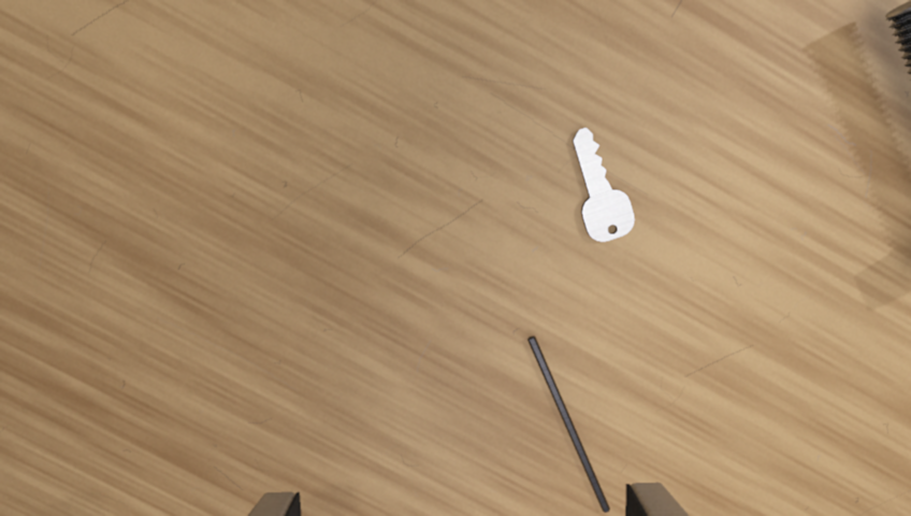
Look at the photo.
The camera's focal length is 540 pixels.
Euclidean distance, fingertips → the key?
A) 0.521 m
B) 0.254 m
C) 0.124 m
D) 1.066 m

C

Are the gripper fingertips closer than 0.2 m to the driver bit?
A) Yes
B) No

A

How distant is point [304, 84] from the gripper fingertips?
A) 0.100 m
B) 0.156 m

B

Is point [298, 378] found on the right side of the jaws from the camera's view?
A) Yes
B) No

B

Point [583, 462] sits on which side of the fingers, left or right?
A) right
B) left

A

